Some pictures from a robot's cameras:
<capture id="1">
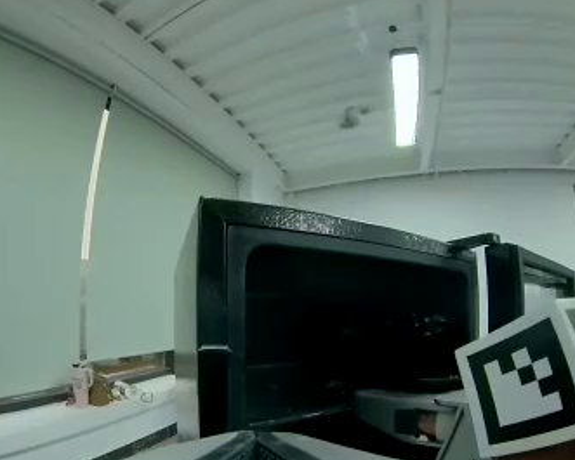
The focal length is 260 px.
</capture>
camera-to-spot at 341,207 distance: 12.5 feet
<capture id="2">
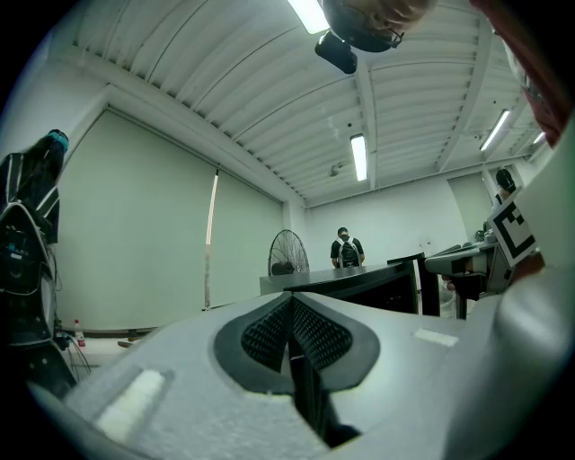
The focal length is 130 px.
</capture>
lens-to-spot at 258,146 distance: 6.5 feet
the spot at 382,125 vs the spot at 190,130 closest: The spot at 190,130
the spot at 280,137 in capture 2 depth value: 6.1 feet
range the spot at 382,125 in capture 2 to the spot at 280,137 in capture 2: 5.3 feet
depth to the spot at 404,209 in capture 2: 9.2 feet
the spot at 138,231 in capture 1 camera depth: 5.8 feet
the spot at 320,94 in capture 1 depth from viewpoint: 8.2 feet
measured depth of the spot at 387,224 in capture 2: 9.7 feet
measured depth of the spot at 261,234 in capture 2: 8.1 feet
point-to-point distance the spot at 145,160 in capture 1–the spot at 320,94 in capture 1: 5.5 feet
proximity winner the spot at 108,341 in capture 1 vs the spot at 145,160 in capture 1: The spot at 108,341 in capture 1
